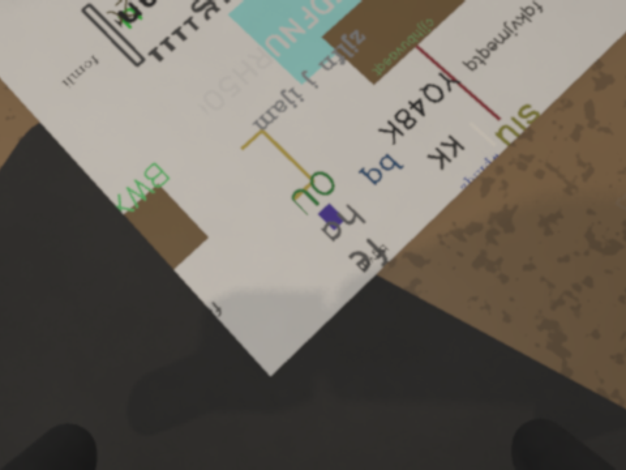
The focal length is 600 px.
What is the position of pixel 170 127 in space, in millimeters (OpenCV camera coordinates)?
(-42, -32, 176)

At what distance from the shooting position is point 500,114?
0.566 feet

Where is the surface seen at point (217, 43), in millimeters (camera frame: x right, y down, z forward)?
(-29, -58, 182)

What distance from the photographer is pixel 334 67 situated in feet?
0.58

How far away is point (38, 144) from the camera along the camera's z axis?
17.8 cm

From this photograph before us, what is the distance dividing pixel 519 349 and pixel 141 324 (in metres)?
0.10

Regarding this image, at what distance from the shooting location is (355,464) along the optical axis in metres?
0.15

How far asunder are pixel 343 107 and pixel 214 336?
7.5 cm

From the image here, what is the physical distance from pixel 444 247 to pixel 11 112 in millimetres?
135

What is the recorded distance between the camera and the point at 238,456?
15.6 cm

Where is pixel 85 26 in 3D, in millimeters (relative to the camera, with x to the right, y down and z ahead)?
(-71, -65, 185)

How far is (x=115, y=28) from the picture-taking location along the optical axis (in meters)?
0.18

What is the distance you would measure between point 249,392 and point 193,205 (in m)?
0.06

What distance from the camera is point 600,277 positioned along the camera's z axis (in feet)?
0.53

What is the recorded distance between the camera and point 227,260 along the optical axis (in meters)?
0.17

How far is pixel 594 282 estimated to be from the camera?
0.16m
